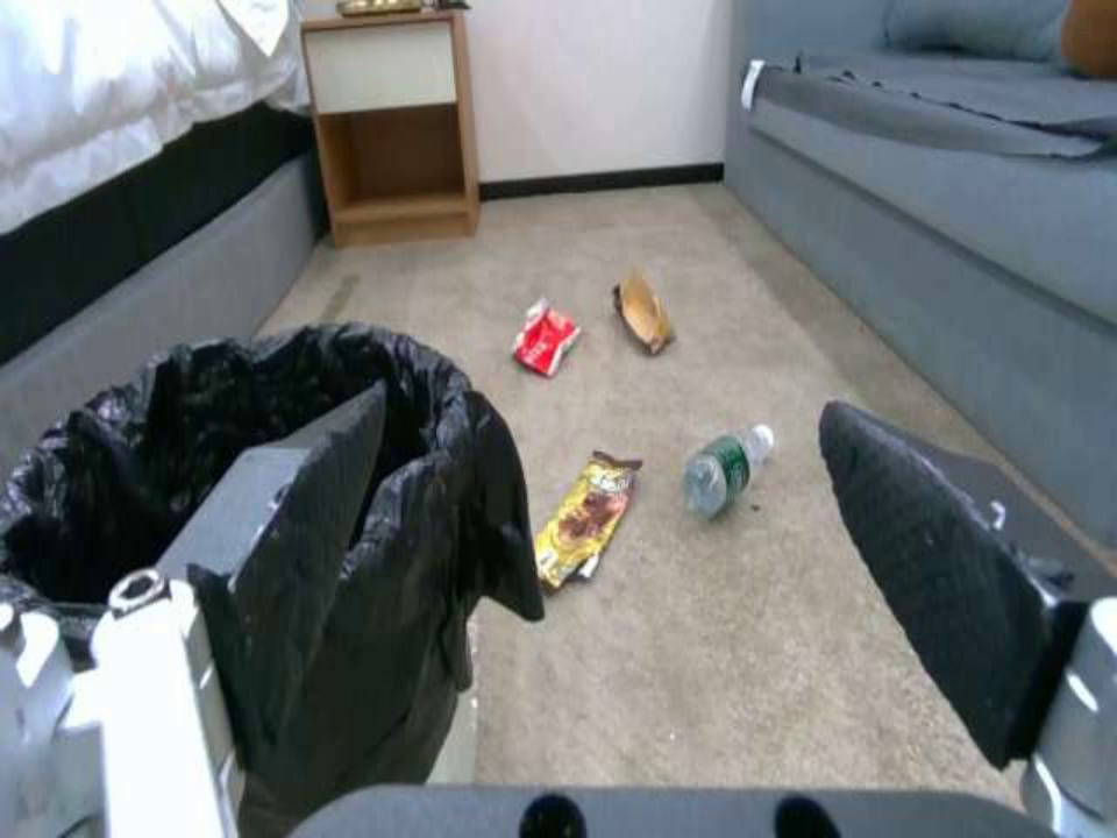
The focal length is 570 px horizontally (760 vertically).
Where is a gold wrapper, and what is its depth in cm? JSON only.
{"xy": [585, 518], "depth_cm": 70.1}
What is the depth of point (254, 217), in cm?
122.3
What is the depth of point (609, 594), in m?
0.63
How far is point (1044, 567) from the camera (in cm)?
7.8
